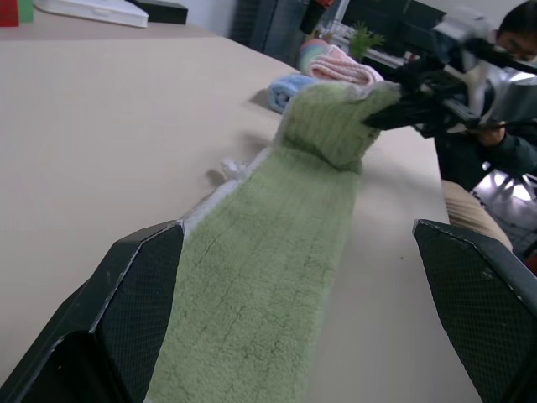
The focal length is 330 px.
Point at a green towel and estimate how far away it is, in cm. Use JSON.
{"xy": [258, 264], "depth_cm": 21.1}
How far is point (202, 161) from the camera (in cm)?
31.1
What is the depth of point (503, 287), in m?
0.06
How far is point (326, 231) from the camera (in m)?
0.27
